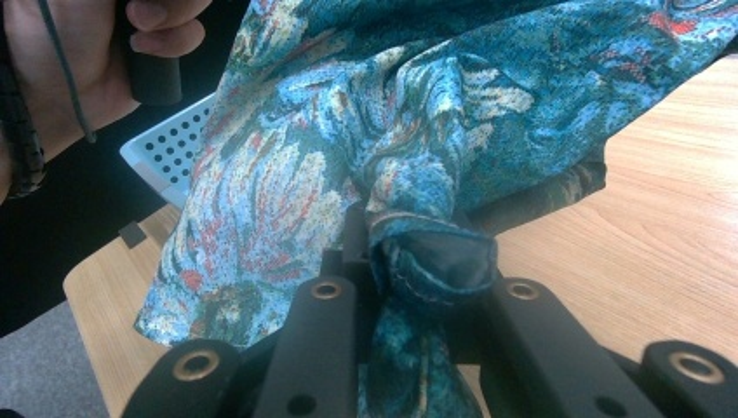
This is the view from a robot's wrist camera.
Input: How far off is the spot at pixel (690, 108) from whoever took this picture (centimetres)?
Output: 34.2 centimeters
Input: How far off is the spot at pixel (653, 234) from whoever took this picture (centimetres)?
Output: 25.7 centimeters
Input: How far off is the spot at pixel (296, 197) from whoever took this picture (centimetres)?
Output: 12.3 centimeters
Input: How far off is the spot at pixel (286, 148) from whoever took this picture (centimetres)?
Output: 12.8 centimeters
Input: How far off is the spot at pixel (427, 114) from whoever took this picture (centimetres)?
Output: 9.7 centimeters
